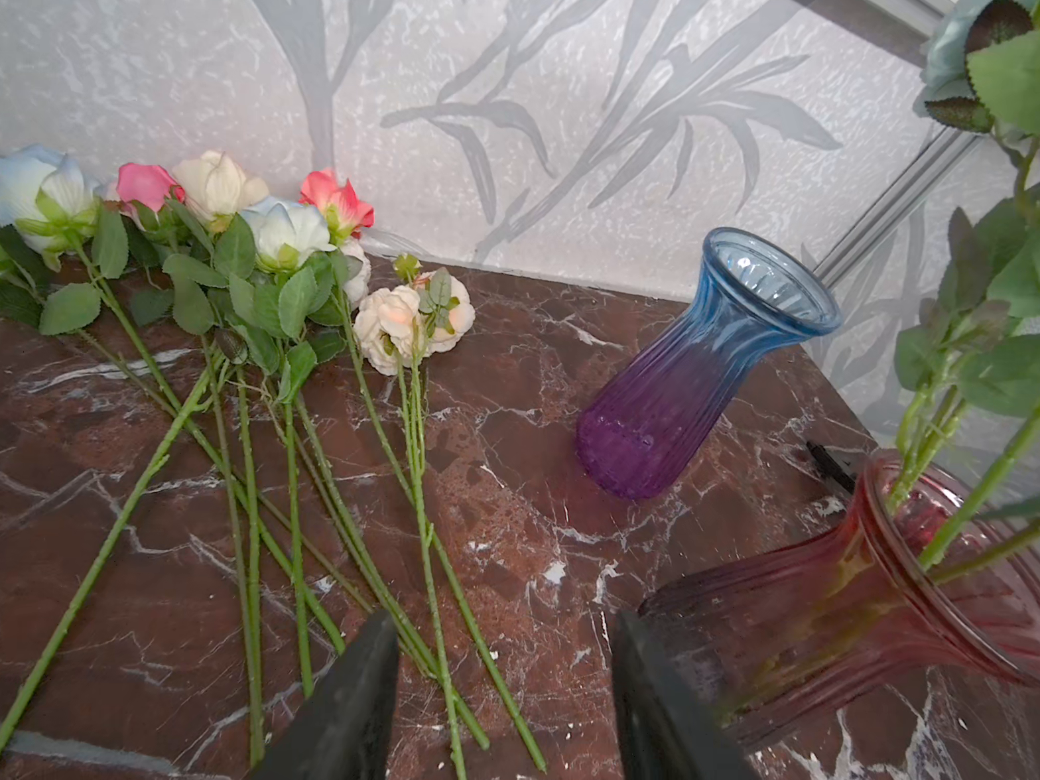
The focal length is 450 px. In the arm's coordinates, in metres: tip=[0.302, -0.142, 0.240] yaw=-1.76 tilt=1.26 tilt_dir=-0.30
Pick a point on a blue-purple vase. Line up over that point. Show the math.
Blue-purple vase: at (681, 390)
Going straight down, the gripper lands at: (365, 771)
Error right in the image ≈ 0.182 m
Error up in the image ≈ 0.206 m
Image right, in the arm's axes = (cos(yaw), sin(yaw)) = (cos(-1.76), sin(-1.76)) = (-0.188, -0.982)
Image up, in the arm's axes = (-sin(yaw), cos(yaw)) = (0.982, -0.188)
Move = error right · image right + error up · image up = 0.182 · (-0.188, -0.982) + 0.206 · (0.982, -0.188) = (0.168, -0.217) m
New position = tip + move = (0.302, -0.142) + (0.168, -0.217) = (0.470, -0.359) m
Length of the move = √(0.168² + (-0.217)²) = 0.274 m
Lined up before moving (within 0.02 m)? 0.274 ≥ 0.02, so no
